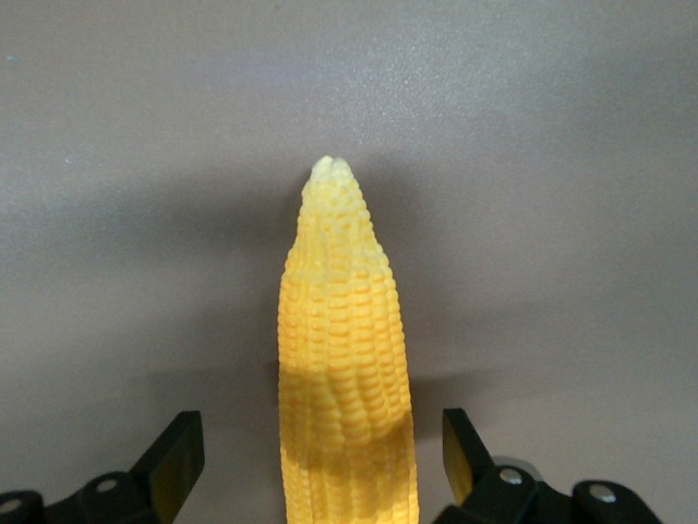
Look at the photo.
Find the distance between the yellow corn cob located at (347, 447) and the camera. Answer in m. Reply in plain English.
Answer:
0.133 m from the camera.
